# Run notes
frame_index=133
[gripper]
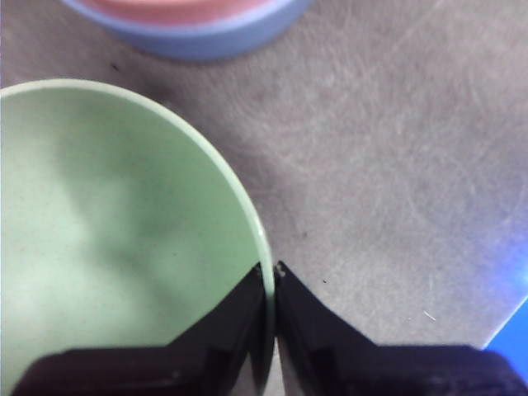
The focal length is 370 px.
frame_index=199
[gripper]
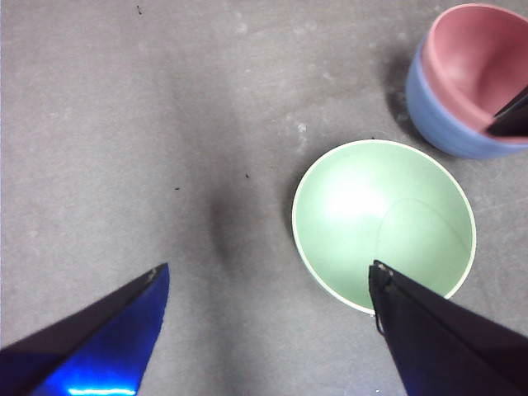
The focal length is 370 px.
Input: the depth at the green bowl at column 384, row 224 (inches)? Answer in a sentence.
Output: Relative to the camera, the green bowl at column 384, row 224 sits at a depth of 14.6 inches.
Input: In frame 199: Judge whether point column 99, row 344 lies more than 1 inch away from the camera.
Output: Yes
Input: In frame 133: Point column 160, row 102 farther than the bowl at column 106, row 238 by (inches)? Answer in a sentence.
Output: How much farther point column 160, row 102 is than the bowl at column 106, row 238 from the camera: 2.0 inches.
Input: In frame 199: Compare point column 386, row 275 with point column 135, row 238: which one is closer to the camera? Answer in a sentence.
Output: Looking at point column 386, row 275 and point column 135, row 238, the camera sits closer to point column 386, row 275.
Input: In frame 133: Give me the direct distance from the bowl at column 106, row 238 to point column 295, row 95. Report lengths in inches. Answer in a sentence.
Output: From the bowl at column 106, row 238 to point column 295, row 95 it is 5.1 inches.
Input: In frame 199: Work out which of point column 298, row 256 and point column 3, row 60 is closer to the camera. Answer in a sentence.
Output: When point column 298, row 256 and point column 3, row 60 are compared by distance to the camera, the closer is point column 298, row 256.
